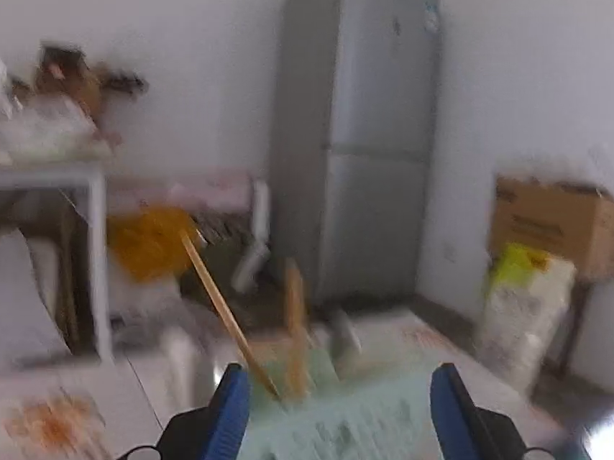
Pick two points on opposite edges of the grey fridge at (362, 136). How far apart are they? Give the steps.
Actual size ≈ 83.9 cm
Opposite edges: (270, 129), (434, 143)
Apparent size = √((434 − 270)² + (143 − 129)²) = 165 px
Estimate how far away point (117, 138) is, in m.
1.883
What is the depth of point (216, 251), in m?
1.950
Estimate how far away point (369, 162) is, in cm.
195.8
